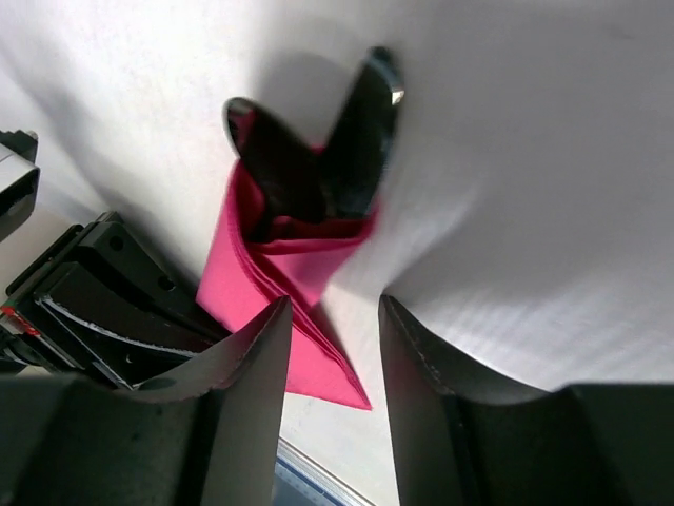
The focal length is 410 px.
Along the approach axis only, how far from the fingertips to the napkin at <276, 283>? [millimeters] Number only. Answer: 12
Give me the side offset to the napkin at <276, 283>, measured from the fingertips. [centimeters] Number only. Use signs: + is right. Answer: -2.2
